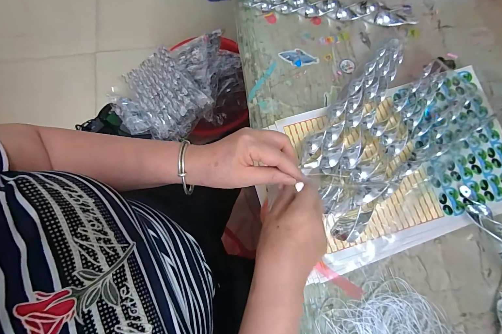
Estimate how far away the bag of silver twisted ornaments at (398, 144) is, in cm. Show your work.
Edge pixels: (331, 232), (481, 99)
Physical size ≈ 30.1 cm
Apparent size = √((481 − 331)² + (232 − 99)²) = 200 px
Focal length ≈ 240 px
Distance from the camera = focal length × physical size / apparent size = 240 × 30.1 / 200 = 36.1 cm
